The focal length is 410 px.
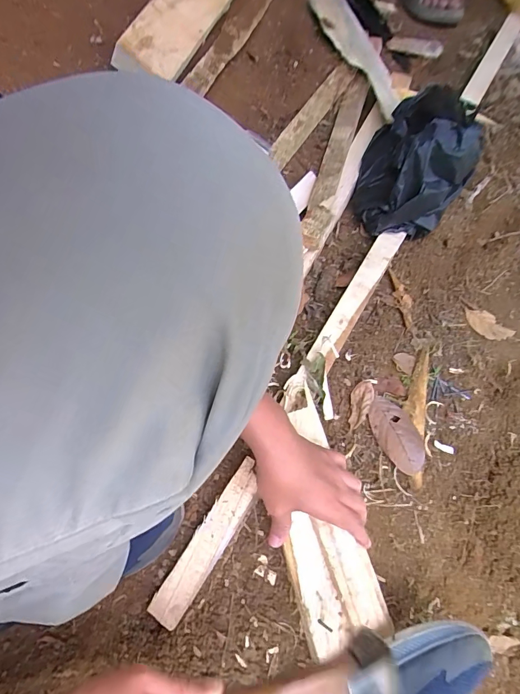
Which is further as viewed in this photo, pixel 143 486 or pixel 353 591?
pixel 353 591

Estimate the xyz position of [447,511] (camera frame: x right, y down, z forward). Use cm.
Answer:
(25.3, 22.1, 54.6)

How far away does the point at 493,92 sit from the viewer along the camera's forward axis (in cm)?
81.6

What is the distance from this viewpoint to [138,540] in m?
0.436

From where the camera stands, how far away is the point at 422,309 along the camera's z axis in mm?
645

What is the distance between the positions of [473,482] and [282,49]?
2.897 feet

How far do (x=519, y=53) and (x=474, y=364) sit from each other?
820 mm

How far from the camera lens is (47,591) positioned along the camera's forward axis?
0.315 metres

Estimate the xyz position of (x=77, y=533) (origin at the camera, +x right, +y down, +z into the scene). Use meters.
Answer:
(-0.058, 0.059, 0.130)

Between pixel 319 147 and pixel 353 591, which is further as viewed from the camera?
pixel 319 147

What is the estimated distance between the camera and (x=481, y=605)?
21.55 inches

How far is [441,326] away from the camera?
0.632 metres

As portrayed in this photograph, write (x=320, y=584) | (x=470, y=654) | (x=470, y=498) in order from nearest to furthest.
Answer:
1. (x=470, y=654)
2. (x=320, y=584)
3. (x=470, y=498)

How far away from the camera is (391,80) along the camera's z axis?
75.4 centimetres

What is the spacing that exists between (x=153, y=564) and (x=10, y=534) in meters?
0.393

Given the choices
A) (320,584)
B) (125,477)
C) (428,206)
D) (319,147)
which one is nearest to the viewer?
(125,477)

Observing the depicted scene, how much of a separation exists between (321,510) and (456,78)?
91.2 centimetres

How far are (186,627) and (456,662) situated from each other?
0.268 m

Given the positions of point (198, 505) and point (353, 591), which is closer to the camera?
point (353, 591)

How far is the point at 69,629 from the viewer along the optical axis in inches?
16.79

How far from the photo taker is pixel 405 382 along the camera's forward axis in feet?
1.944

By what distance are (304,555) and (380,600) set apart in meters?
0.093

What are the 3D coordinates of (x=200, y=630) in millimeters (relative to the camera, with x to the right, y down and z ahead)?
(-64, 304, 436)
